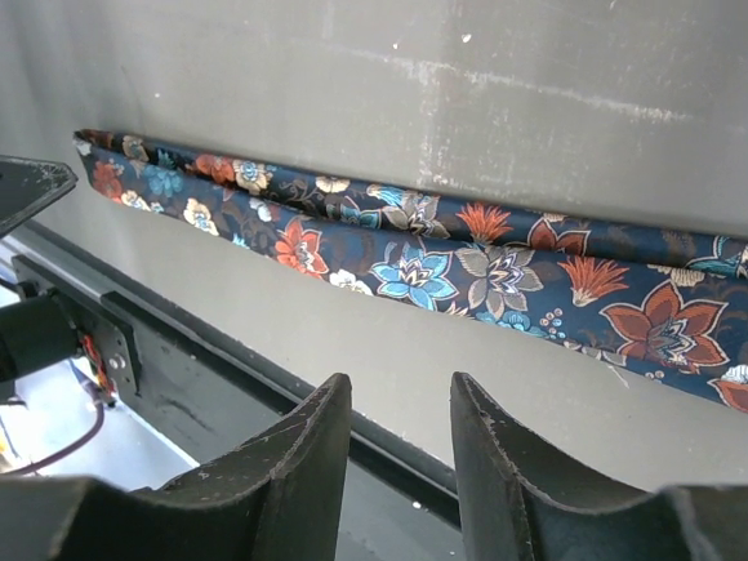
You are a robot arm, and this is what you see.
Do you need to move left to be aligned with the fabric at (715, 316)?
no
